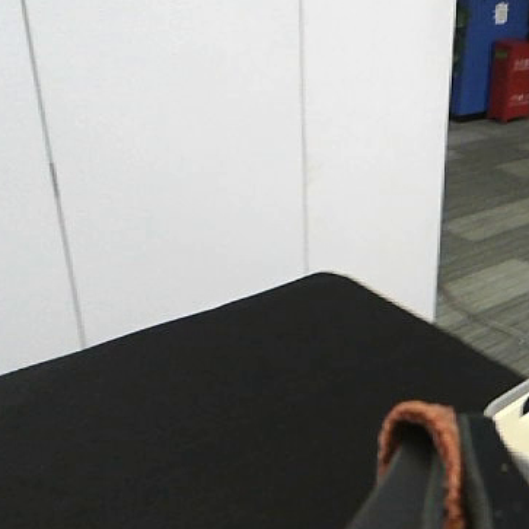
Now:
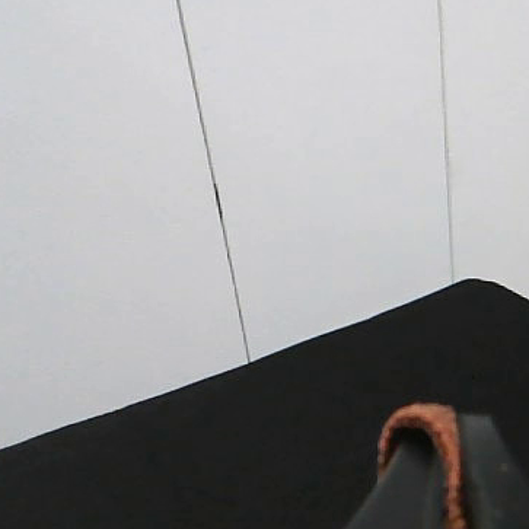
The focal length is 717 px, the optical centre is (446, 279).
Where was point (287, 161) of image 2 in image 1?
[134, 143]
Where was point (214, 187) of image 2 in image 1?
[51, 166]
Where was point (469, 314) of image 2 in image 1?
[321, 306]
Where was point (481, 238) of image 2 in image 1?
[337, 232]
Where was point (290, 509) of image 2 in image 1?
[121, 499]
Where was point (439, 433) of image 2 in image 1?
on the gripper
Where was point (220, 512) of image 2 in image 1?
[44, 503]
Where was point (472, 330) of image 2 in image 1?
[322, 322]
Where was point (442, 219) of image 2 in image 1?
[297, 211]
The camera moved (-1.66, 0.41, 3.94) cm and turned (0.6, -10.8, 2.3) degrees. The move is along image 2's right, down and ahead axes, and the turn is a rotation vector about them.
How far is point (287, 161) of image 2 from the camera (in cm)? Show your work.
Same point in image 1: (134, 143)
Lens distortion: small
Corrected for the turn = (134, 143) rotated by (-0.6, 10.8, -2.3) degrees = (280, 168)
Disparity in x = 280 - 287 = -7 px, too small to triangulate
Depth: about 103.3 cm
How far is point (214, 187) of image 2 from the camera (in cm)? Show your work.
Same point in image 1: (51, 166)
Lens distortion: small
Corrected for the turn = (51, 166) rotated by (-0.6, 10.8, -2.3) degrees = (209, 194)
Disparity in y = 194 - 187 = 7 px, too small to triangulate
Depth: about 97.8 cm
